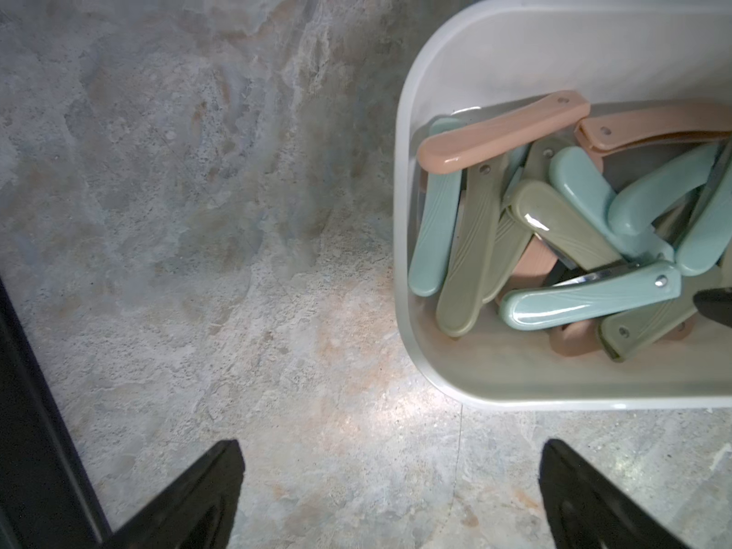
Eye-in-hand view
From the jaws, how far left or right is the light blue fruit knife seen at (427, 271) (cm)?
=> Right by 2.3 cm
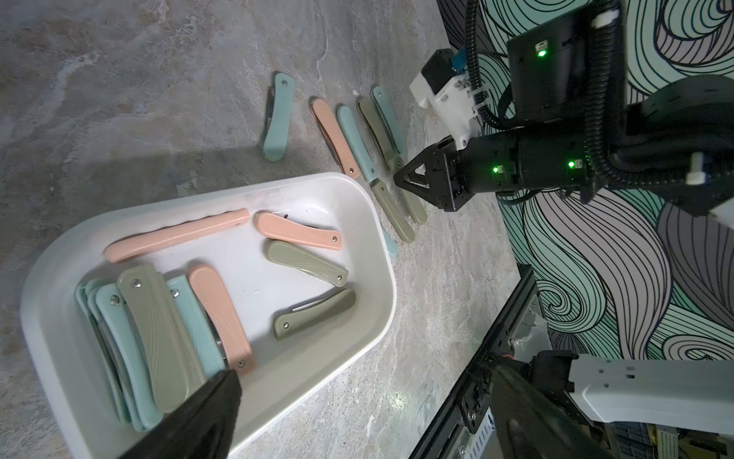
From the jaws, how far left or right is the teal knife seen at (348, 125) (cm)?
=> Left by 1.9 cm
